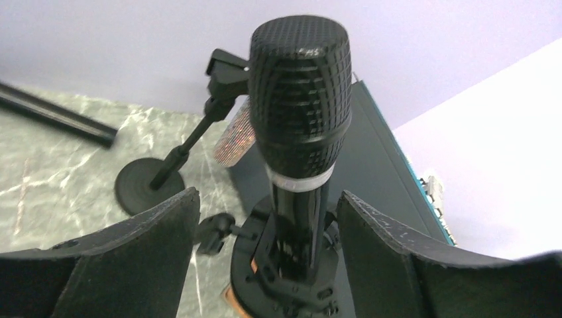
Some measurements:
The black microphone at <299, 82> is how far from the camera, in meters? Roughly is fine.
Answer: 0.10
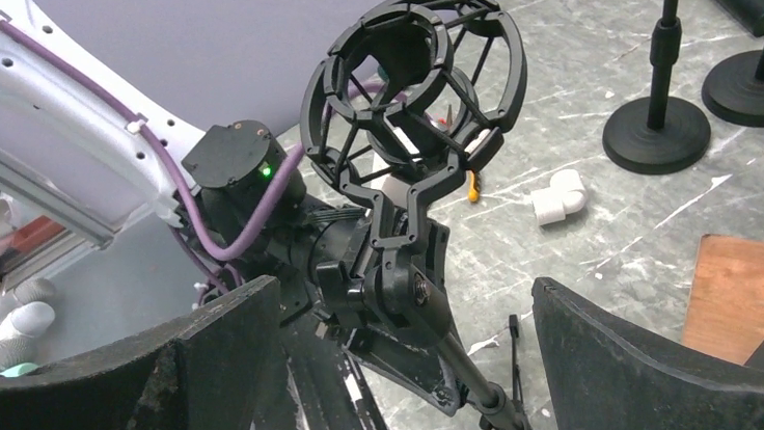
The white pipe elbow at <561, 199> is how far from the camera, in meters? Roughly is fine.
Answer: 0.47
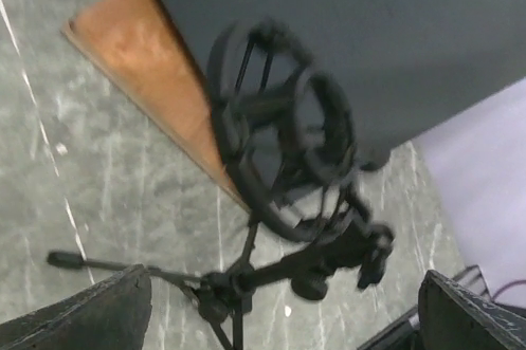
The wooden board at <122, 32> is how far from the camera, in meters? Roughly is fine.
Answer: 0.39
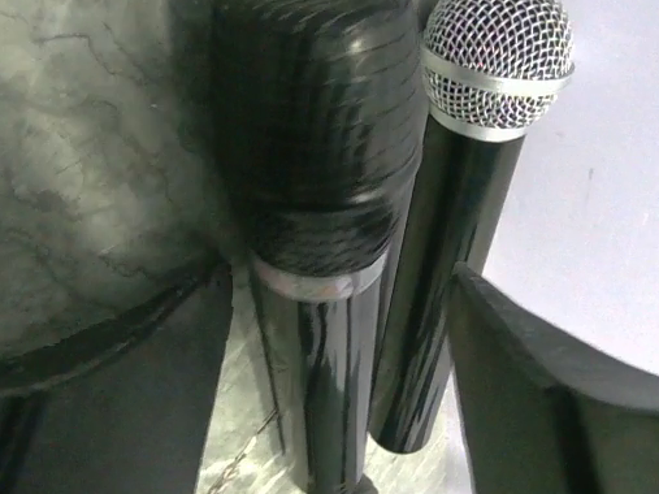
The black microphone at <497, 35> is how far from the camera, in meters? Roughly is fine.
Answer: 0.17
